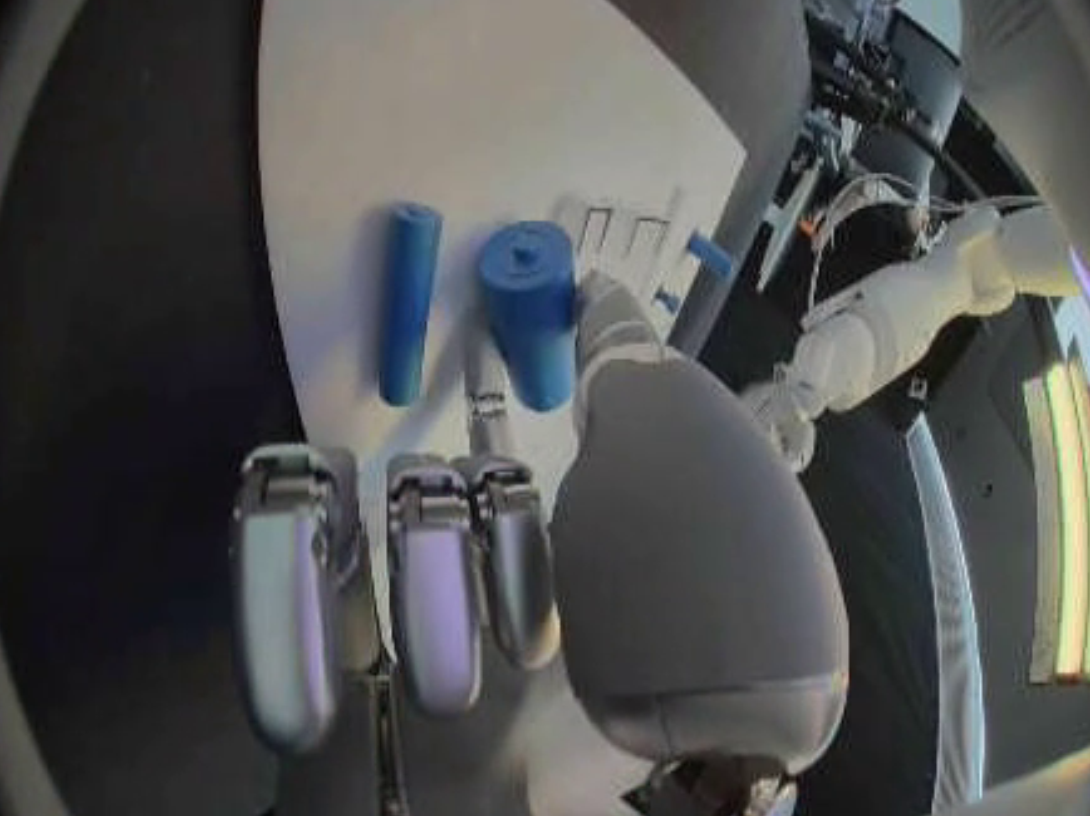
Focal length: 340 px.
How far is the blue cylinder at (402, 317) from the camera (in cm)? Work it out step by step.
Physical size ~ 4.9 cm
Opposite edges: (392, 402), (417, 205)
Size in pixels = sqrt((417 - 392)**2 + (402 - 205)**2) = 199 px
Distance = focal length * physical size / size in pixels = 340 * 4.9 / 199 = 8.4 cm
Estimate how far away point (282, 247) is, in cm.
6.2
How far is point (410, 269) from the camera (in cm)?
8.2
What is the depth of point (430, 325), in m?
0.116
